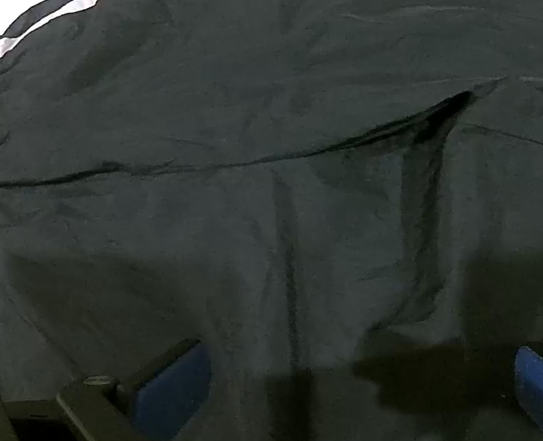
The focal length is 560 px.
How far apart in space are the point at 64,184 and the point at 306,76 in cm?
14.3

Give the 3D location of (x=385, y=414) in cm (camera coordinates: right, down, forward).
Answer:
(4.0, 7.2, 19.6)

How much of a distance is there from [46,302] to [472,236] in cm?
20.2

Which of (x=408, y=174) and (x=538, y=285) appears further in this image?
(x=408, y=174)

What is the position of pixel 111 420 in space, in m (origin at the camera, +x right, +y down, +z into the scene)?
(-0.028, 0.033, 0.088)

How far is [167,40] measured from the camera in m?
0.328

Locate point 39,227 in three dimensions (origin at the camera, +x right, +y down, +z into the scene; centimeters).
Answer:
(-12.6, 0.4, 28.4)

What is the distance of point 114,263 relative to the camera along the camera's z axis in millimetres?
261

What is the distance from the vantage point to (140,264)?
0.844 ft

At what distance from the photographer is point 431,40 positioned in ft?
0.902

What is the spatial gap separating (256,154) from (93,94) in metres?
0.123

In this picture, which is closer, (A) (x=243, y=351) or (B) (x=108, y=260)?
(A) (x=243, y=351)

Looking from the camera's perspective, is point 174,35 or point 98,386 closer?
point 98,386

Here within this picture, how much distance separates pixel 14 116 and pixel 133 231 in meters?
0.139

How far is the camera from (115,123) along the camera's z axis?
0.304 metres

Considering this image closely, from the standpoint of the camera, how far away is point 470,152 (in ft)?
0.754

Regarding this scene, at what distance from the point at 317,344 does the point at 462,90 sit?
0.136 m

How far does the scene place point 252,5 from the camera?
32.4 centimetres

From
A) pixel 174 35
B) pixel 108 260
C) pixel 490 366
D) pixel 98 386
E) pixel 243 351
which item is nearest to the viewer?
pixel 98 386

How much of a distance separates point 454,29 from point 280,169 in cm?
12.1

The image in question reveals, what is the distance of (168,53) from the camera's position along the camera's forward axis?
32.2cm

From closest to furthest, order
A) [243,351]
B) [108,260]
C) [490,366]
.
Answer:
1. [490,366]
2. [243,351]
3. [108,260]

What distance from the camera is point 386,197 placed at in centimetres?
23.9
